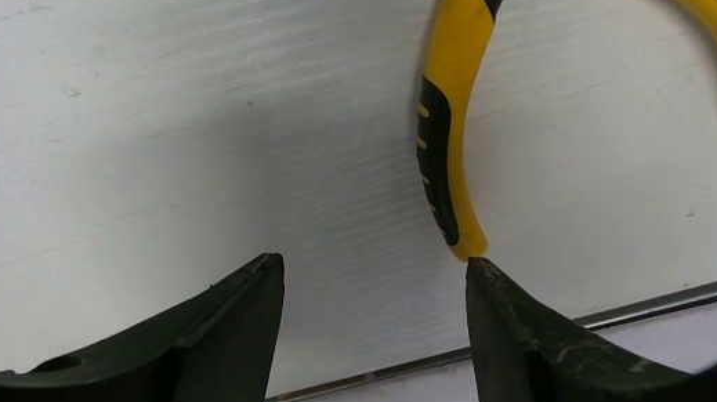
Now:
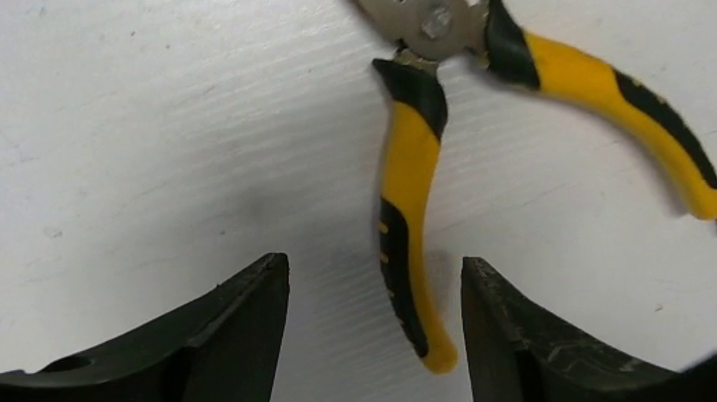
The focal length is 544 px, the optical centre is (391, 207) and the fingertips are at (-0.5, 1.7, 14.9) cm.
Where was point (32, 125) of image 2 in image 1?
out of view
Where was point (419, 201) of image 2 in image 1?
[465, 84]
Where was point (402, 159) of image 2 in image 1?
[451, 36]
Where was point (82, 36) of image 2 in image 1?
out of view
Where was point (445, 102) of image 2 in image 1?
out of view
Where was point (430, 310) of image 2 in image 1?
[465, 200]
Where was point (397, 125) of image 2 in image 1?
out of view
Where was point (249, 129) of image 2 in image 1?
out of view
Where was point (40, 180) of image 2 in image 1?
[53, 33]
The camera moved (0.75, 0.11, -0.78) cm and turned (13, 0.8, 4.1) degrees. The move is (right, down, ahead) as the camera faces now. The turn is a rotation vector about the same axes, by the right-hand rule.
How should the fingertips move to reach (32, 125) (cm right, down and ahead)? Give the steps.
In image 1: out of view, so can't triangulate
Depth by eye ≈ 13.8 cm
Right of the camera = (x - centre x) · depth / focal length = (32 - 391) · 13.8 / 544 = -9.1 cm
Down from the camera = (y - centre y) · depth / focal length = (125 - 207) · 13.8 / 544 = -2.1 cm
From the fingertips = (right, down, depth) - fingertips = (-9.1, -2.1, 13.8) - (-0.5, 1.7, 14.9) = (-8.6, -3.8, -1.1) cm
Would the fingertips close on that exact spot? no
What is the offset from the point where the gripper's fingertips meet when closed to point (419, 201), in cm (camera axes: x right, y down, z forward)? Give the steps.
In image 1: (465, 84)
Lens distortion: small
Without the rotation = (465, 84) rotated by (-13, -0.8, -4.1) degrees = (451, 205)
Shift in x = 451 - 419 = 32 px
Pixels from centre = 451 - 391 = 60 px
Depth = (focal length · move right - pixels from centre · move ahead) / shift = (544 · 0.75 - 60 · (-0.78)) / 32 = (408 - (-46.8)) / 32 = 454.8 / 32 = 14.2 cm
Right of the camera = (x - centre x) · depth / focal length = (419 - 391) · 14.2 / 544 = 0.7 cm
Down from the camera = (y - centre y) · depth / focal length = (201 - 207) · 14.2 / 544 = -0.2 cm
From the fingertips = (right, down, depth) - fingertips = (0.7, -0.2, 14.2) - (-0.5, 1.7, 14.9) = (1.2, -1.9, -0.7) cm
Would the fingertips close on that exact spot? maybe
